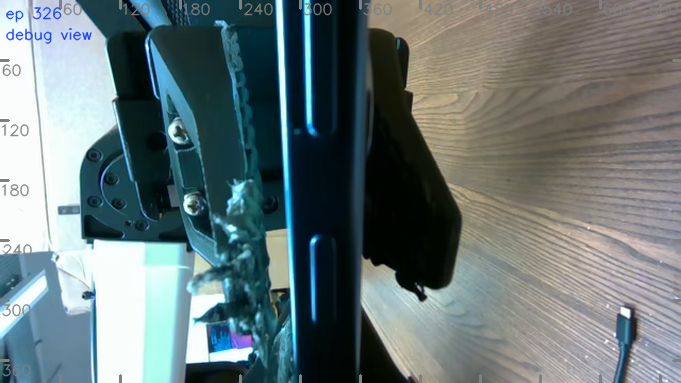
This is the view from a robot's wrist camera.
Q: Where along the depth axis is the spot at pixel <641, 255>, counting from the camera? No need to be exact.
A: Approximately 0.26 m
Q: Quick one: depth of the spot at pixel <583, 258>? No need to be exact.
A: Approximately 0.30 m
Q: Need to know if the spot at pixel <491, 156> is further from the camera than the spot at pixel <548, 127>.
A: Yep
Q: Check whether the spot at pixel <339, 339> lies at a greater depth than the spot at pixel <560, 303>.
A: Nope
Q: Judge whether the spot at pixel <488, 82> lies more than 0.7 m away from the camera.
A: Nope
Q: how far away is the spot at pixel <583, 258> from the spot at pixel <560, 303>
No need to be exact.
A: Approximately 0.05 m
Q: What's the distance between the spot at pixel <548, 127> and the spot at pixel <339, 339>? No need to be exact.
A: Approximately 0.35 m
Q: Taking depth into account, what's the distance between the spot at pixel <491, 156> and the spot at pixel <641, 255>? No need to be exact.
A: Approximately 0.18 m
